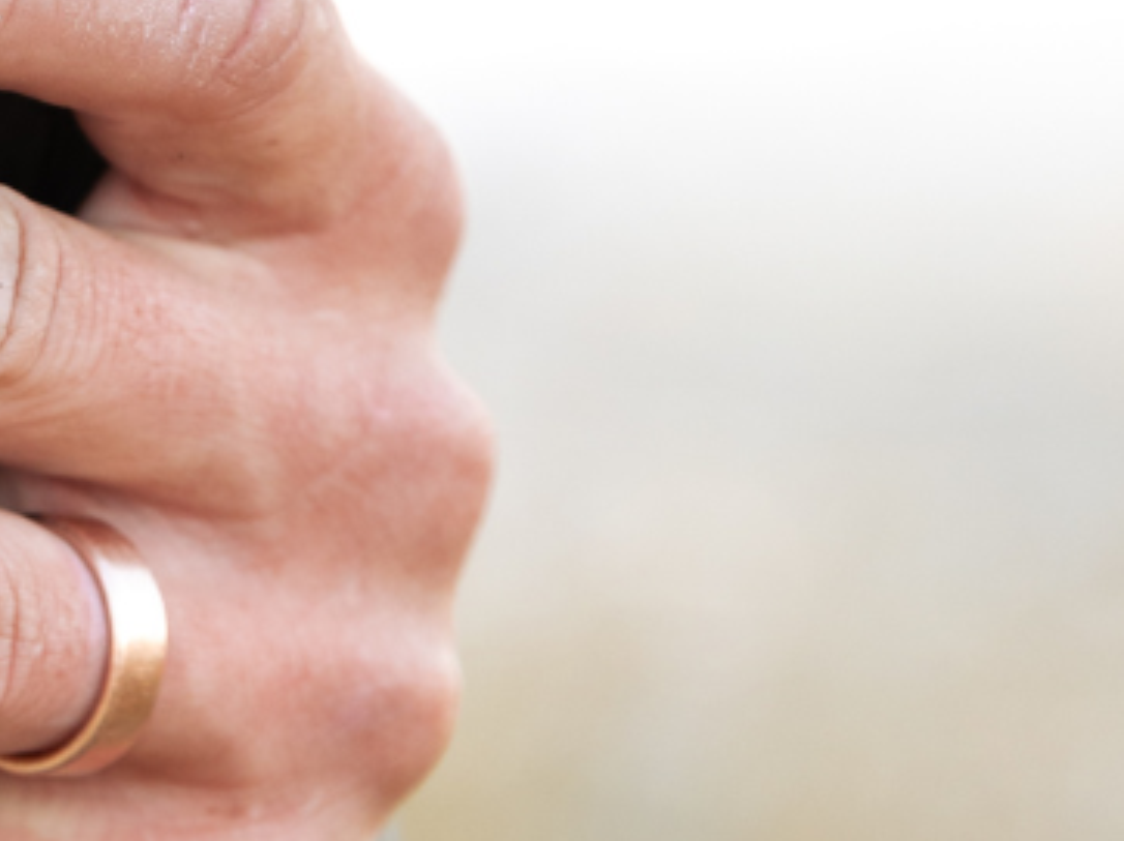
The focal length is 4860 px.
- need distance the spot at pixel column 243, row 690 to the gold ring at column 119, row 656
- 17 mm.
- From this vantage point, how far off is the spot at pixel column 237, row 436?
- 401 mm.
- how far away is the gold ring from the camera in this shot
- 395 mm.
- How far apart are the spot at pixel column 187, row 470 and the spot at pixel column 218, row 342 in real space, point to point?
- 12 mm.
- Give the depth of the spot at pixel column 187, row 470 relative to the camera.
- 401 mm.
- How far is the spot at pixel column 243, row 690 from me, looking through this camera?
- 407 mm.
